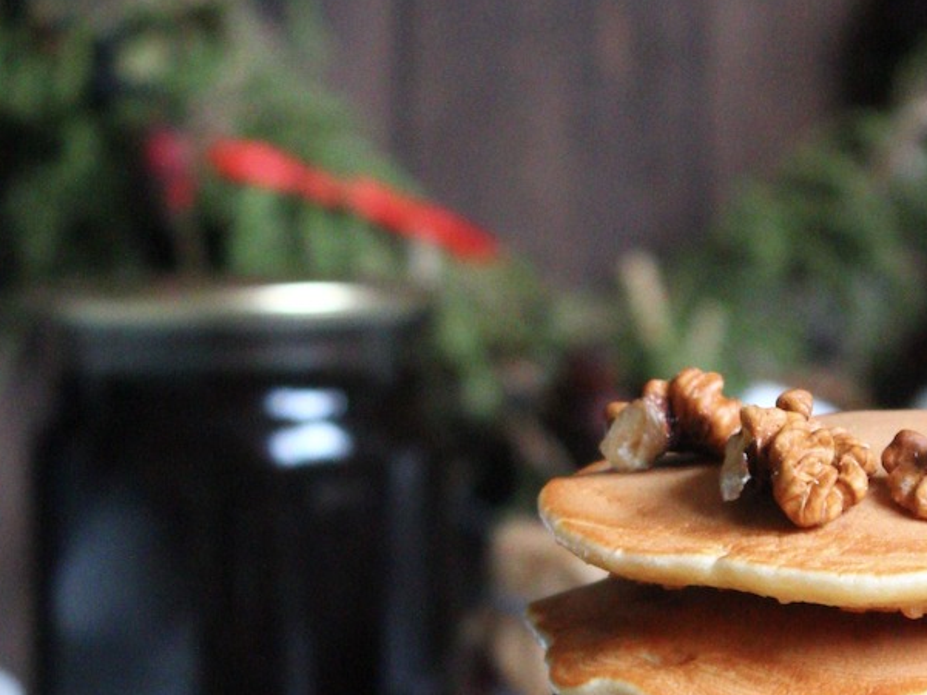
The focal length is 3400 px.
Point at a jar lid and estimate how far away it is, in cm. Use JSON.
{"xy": [235, 322], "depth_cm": 76.7}
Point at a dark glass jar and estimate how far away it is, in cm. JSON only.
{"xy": [242, 578], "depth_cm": 77.0}
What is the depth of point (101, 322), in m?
0.772
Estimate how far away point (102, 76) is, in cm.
87.7
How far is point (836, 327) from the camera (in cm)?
96.5
